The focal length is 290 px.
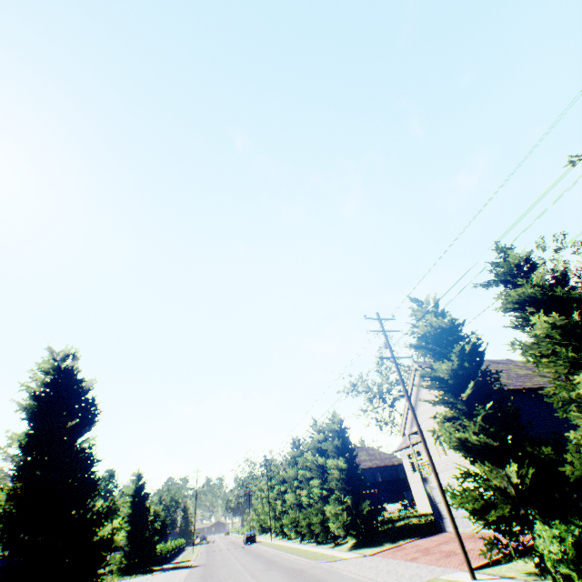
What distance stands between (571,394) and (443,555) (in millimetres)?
12758

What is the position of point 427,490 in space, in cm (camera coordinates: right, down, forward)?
(1087, 1585, 2311)

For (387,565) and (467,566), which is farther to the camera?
(387,565)

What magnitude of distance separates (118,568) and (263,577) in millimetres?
24518

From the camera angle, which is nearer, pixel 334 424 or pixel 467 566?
pixel 467 566

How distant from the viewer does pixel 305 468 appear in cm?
4044

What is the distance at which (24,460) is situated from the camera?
16.9m

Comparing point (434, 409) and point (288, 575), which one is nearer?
point (288, 575)

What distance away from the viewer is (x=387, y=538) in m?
22.8

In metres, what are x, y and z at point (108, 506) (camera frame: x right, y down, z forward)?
(-10.78, 12.71, 17.20)

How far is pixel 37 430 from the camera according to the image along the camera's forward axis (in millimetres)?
16656

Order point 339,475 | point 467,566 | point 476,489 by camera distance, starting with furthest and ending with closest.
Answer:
point 339,475 → point 476,489 → point 467,566

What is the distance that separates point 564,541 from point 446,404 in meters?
5.59

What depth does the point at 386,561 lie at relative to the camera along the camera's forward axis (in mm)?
17000

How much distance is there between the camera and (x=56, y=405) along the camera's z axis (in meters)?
18.5

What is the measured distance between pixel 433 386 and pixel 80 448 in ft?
69.4

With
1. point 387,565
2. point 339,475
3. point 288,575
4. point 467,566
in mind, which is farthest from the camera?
point 339,475

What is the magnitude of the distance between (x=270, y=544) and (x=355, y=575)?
109ft

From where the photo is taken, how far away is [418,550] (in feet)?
59.0

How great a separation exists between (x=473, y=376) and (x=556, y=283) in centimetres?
560

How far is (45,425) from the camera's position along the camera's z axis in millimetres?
18078

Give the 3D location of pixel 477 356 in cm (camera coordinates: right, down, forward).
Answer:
(935, 325, 1455)

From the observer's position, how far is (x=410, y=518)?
25266 mm
